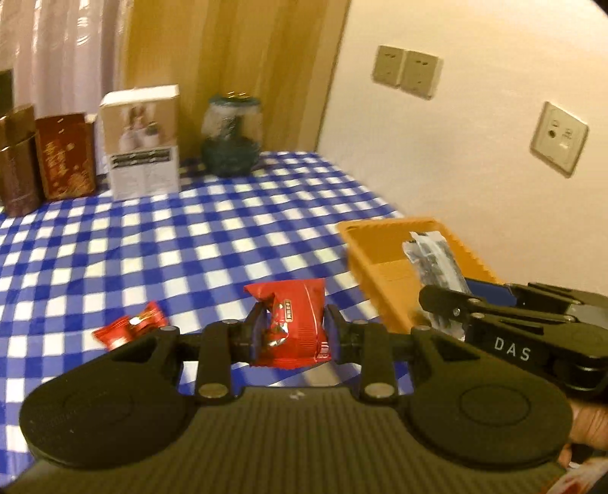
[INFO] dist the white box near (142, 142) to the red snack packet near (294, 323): 427 mm
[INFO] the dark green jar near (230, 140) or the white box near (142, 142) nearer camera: The white box
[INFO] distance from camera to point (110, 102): 344 mm
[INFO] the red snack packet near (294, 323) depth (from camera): 134 mm
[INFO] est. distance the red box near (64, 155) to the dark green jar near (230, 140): 328 mm
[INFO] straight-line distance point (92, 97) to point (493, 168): 1534 mm
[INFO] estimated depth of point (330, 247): 443 mm
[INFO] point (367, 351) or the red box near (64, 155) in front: Point (367, 351)
